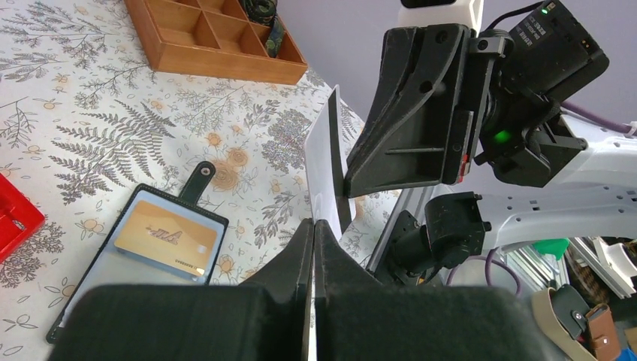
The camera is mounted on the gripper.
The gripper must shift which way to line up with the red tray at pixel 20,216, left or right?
Left.
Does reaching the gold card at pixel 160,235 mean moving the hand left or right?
Left.
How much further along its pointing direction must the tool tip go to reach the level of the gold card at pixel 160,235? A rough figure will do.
8 cm.
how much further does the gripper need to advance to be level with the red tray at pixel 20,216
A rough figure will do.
5 cm.
